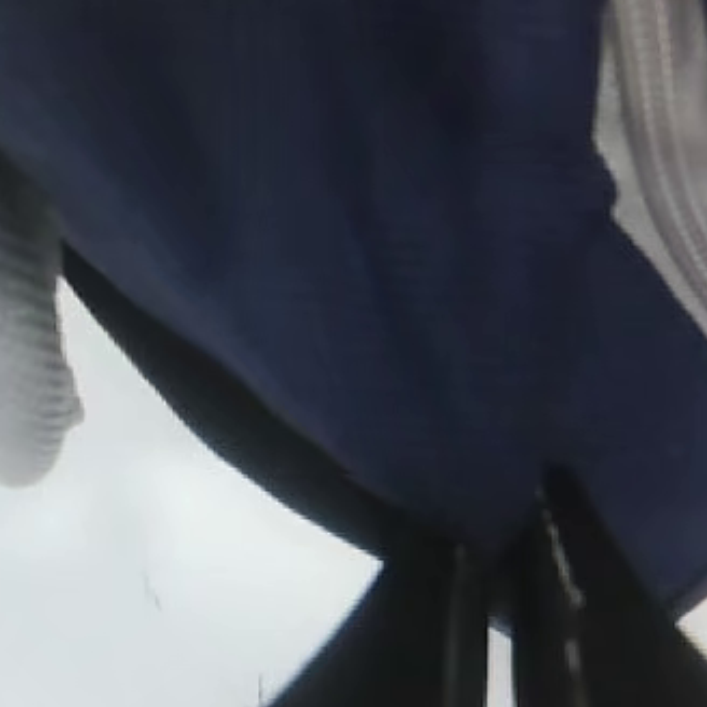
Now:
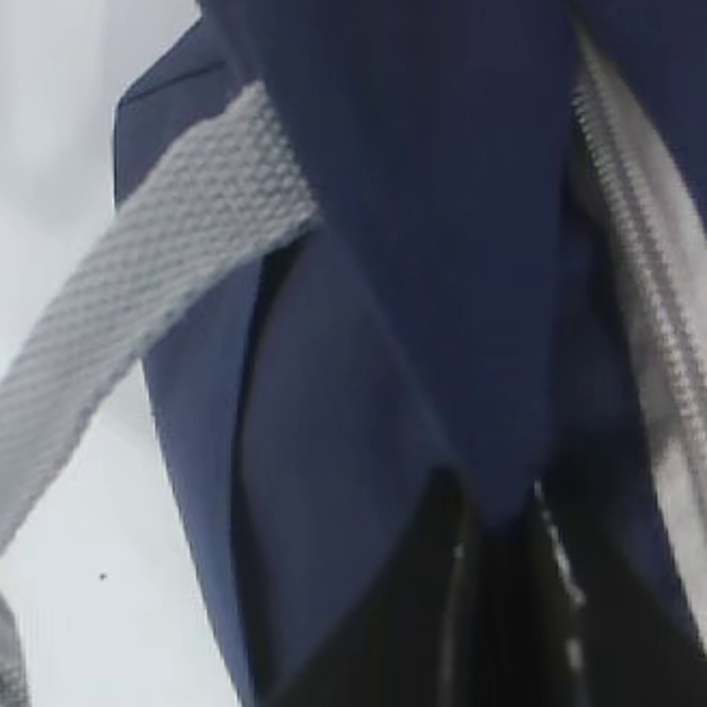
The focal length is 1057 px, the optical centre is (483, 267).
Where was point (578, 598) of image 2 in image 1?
on the gripper
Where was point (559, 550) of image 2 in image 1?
on the gripper
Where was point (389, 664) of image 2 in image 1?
on the gripper
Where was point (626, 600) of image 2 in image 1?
on the gripper
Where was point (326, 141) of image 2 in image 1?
out of view
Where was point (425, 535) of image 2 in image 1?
on the gripper
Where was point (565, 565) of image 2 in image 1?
on the gripper
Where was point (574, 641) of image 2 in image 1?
on the gripper
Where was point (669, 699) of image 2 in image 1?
on the gripper
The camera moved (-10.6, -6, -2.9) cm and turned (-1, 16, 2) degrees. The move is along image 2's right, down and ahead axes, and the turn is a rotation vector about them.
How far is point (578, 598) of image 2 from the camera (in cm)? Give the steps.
Same point in image 1: it moves with the camera, so can't triangulate
Depth ≈ 8.8 cm
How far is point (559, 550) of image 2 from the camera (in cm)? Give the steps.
Same point in image 1: it moves with the camera, so can't triangulate
Depth ≈ 9.5 cm
